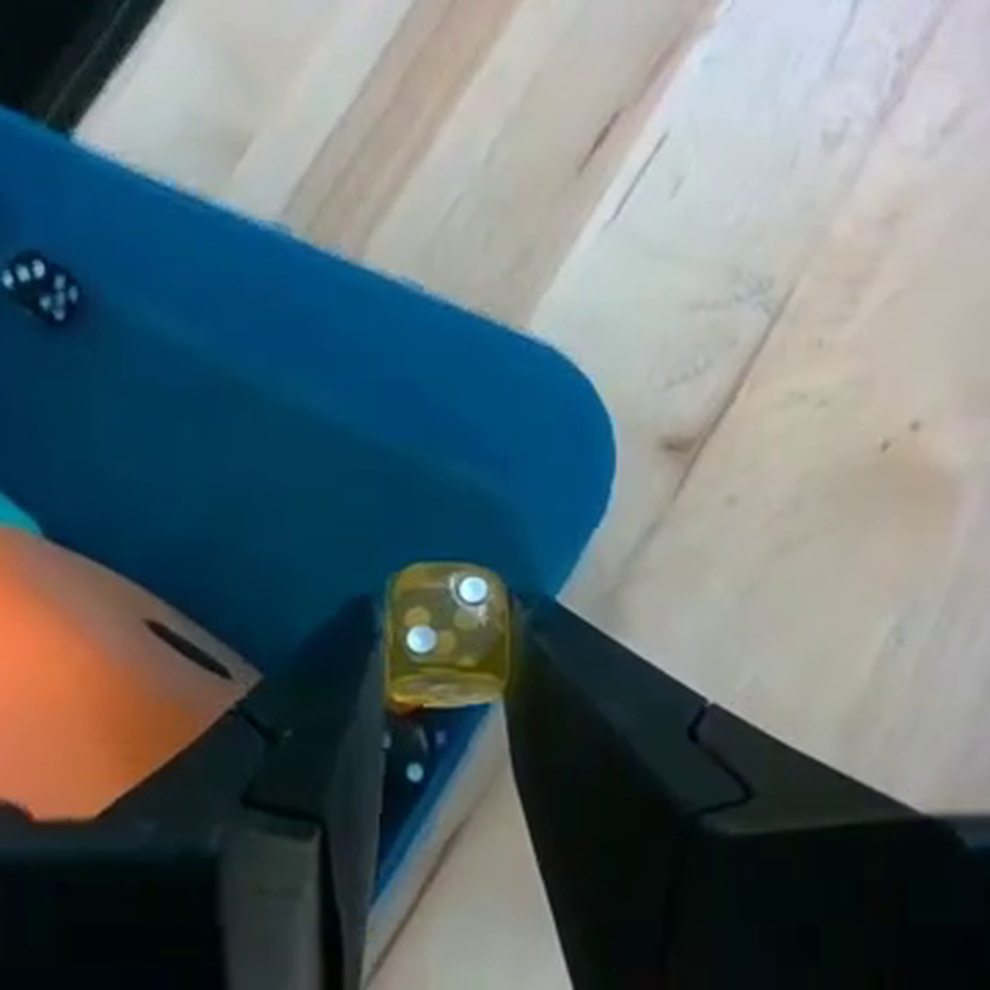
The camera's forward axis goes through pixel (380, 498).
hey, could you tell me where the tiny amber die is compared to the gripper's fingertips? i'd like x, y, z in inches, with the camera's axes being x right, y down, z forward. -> -0.1, -0.2, -0.3
